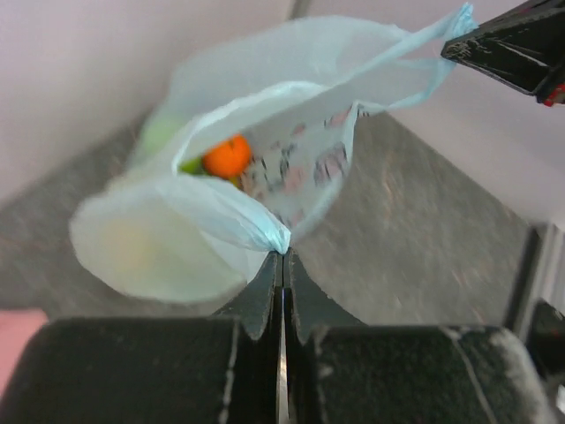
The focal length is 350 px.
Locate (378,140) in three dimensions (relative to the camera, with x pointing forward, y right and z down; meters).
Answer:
(0.706, 0.185, -0.148)

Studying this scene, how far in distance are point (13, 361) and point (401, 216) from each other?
574 millimetres

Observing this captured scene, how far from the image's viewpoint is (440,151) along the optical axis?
29.55 inches

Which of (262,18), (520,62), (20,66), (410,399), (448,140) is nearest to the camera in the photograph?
(410,399)

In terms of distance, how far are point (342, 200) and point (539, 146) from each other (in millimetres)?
406

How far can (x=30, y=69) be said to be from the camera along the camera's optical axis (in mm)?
370

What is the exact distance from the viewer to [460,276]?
0.614 meters

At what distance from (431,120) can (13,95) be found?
0.718 meters

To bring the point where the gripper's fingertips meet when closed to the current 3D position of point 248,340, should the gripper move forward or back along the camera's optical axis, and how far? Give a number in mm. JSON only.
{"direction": "back", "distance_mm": 109}

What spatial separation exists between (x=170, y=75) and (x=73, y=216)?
279 millimetres

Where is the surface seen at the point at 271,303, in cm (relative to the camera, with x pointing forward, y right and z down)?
(8.9, -0.4, 2.3)

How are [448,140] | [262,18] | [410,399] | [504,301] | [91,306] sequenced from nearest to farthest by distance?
[410,399]
[91,306]
[504,301]
[262,18]
[448,140]

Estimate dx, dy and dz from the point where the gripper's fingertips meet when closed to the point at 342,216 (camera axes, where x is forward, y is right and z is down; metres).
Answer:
(0.446, 0.097, -0.013)

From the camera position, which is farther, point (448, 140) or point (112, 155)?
point (448, 140)

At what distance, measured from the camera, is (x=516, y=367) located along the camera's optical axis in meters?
0.031

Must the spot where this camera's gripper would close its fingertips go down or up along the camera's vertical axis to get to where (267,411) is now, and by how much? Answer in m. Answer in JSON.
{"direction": "down", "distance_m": 0.021}

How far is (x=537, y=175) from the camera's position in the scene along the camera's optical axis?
27.46 inches

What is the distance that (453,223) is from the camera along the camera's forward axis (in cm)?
66.6

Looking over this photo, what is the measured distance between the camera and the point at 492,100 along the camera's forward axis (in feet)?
2.147

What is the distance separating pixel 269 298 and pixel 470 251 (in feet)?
2.167

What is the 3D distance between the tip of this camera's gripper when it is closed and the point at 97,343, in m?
0.119

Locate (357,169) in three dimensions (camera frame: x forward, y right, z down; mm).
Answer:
(654, 131, -83)

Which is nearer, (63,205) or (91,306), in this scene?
(91,306)

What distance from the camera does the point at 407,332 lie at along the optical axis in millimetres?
33

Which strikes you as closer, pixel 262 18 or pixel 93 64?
pixel 93 64

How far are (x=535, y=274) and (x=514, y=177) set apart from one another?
203 millimetres

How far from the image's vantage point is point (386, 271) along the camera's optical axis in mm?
572
